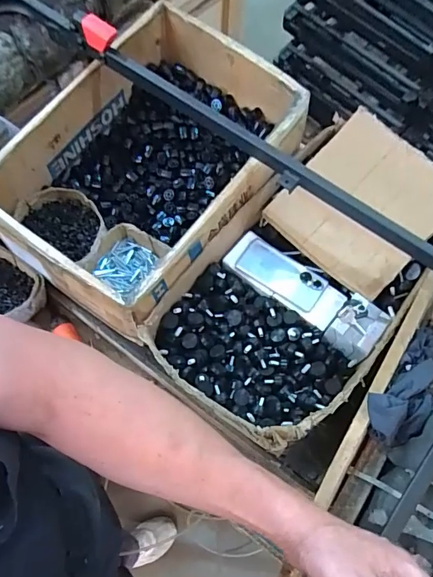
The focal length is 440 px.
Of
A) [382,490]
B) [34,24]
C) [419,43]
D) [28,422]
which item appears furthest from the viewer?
[419,43]

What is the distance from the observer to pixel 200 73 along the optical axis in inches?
38.84

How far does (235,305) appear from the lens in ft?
2.630

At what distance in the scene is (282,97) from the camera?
0.923 m

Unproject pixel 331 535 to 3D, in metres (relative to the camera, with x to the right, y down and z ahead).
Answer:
(0.092, 0.199, 0.314)

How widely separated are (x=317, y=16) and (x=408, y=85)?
35.8 centimetres

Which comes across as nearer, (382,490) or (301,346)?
(382,490)

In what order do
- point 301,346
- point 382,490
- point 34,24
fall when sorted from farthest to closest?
point 34,24 → point 301,346 → point 382,490

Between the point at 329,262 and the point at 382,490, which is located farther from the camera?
the point at 329,262

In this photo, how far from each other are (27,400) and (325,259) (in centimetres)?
60.3

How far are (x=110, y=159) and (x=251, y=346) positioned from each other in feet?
1.572

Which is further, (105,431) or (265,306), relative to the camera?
(265,306)

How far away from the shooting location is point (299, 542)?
318 mm

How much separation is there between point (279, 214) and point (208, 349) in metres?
0.269

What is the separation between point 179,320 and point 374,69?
3.909 feet

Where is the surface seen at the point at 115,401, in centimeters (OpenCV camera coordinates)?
(-8.1, 9.4, 34.2)

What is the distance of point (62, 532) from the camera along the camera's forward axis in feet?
1.198

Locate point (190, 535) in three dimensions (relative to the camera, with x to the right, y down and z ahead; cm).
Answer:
(-8.3, 77.1, 123.0)

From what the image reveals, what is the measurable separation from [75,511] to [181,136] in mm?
764

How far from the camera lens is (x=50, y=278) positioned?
861mm

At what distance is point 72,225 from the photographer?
0.881 m

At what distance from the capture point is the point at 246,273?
0.826m

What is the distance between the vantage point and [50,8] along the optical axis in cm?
89.9
